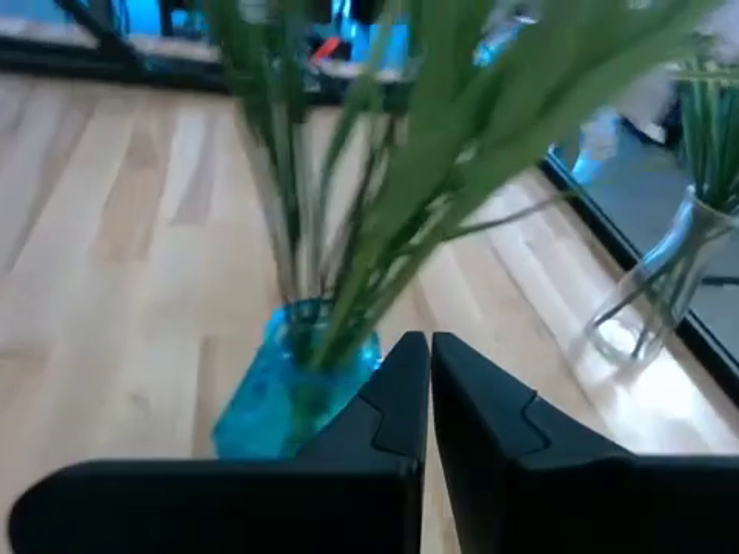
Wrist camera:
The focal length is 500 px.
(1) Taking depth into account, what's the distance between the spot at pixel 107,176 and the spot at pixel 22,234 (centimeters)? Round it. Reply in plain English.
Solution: distance from the spot at pixel 107,176 to the spot at pixel 22,234 is roughly 10 cm
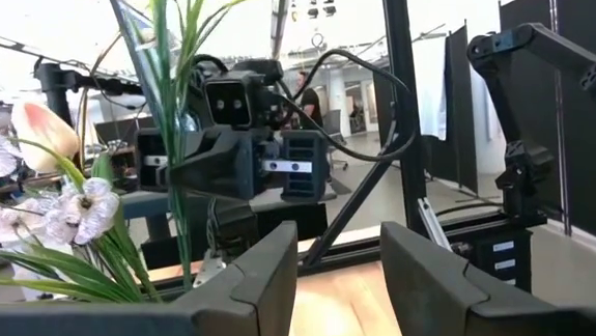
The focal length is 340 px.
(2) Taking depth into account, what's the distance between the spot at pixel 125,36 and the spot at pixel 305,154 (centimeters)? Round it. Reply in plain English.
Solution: distance from the spot at pixel 125,36 to the spot at pixel 305,154 is roughly 84 cm
